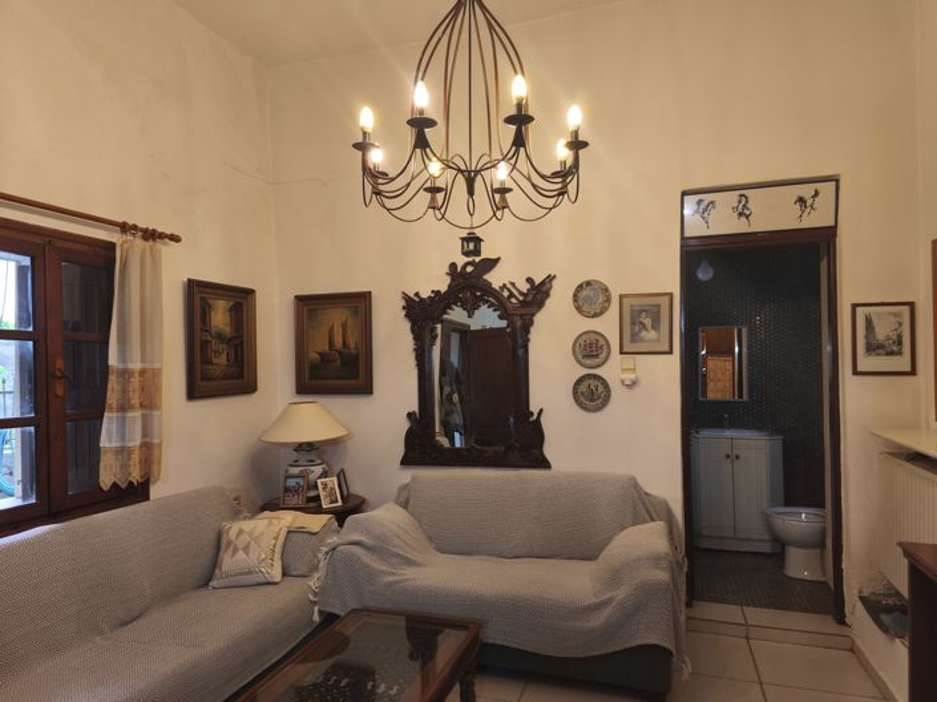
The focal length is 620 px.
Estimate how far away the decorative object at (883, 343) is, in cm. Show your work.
Edges: (883, 302), (883, 376)
Physical span ~ 37.5 cm
Span in pixels = 376 - 302 = 74 px
Distance = focal length * physical span / span in pixels = 620 * 37.5 / 74 = 314.2 cm
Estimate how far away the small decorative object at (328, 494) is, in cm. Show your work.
Edges: (327, 477), (332, 508)
Physical span ~ 17.9 cm
Span in pixels = sqrt((332 - 327)**2 + (508 - 477)**2) = 31 px
Distance = focal length * physical span / span in pixels = 620 * 17.9 / 31 = 358.0 cm
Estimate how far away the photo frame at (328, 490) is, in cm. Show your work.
Edges: (326, 477), (332, 508)
Physical span ~ 17.9 cm
Span in pixels = sqrt((332 - 326)**2 + (508 - 477)**2) = 32 px
Distance = focal length * physical span / span in pixels = 620 * 17.9 / 32 = 346.8 cm
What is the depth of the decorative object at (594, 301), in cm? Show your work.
Edges: (572, 299), (612, 299)
Physical span ~ 22.3 cm
Span in pixels = 612 - 572 = 40 px
Distance = focal length * physical span / span in pixels = 620 * 22.3 / 40 = 345.6 cm
